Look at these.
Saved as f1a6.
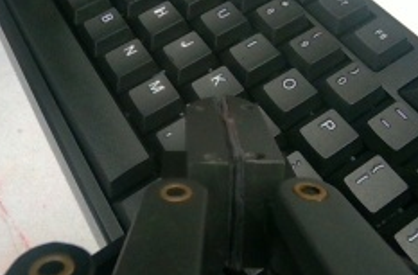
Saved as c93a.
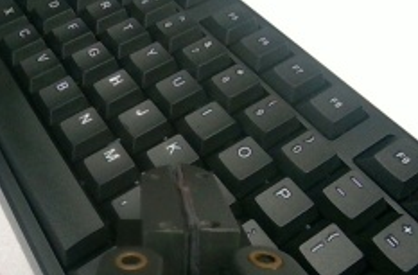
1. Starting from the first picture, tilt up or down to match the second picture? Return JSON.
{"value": "up"}
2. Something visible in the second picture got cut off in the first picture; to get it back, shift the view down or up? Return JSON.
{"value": "up"}
